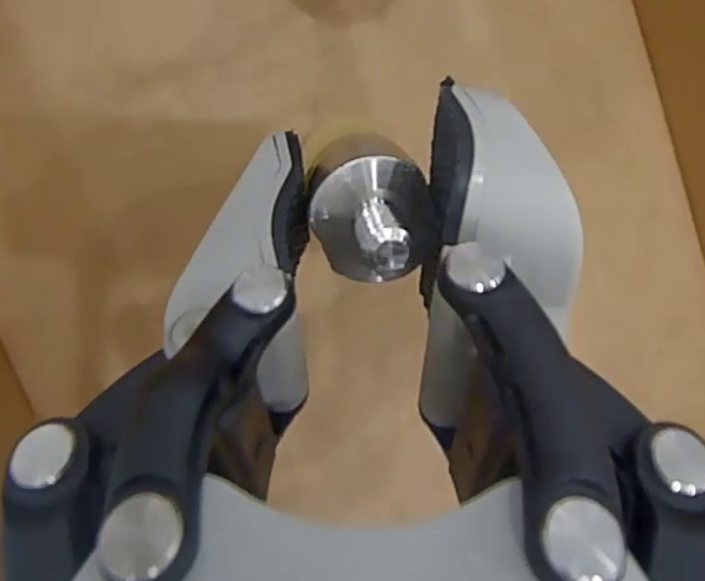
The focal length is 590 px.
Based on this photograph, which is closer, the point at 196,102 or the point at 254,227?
the point at 254,227

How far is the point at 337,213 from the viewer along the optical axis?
0.11 meters

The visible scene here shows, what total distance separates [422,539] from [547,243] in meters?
0.05

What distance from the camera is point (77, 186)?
15.7 cm

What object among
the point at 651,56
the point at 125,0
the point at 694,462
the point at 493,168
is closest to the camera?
the point at 694,462

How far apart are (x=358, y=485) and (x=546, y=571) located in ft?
0.46

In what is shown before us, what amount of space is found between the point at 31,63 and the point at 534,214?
0.431 feet

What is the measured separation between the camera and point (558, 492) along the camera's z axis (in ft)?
0.22

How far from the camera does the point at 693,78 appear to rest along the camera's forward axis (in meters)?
0.16

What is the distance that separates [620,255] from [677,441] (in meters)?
0.12

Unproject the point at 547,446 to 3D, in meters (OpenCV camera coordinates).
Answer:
(0.022, 0.018, 0.072)

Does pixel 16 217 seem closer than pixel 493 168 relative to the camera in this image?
No

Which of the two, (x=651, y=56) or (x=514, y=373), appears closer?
(x=514, y=373)

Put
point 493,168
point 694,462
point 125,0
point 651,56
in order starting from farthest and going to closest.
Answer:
1. point 651,56
2. point 125,0
3. point 493,168
4. point 694,462

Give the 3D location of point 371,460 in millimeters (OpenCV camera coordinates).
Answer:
(5, 50, 195)

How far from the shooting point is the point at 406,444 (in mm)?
195

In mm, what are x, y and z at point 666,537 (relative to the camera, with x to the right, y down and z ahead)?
(34, 27, 70)

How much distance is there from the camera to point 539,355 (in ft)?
0.26

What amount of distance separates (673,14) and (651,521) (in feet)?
0.47

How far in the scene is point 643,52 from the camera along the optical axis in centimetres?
16.9

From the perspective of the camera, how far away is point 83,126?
6.00 inches

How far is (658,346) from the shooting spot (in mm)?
201

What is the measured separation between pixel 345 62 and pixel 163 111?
0.05 m
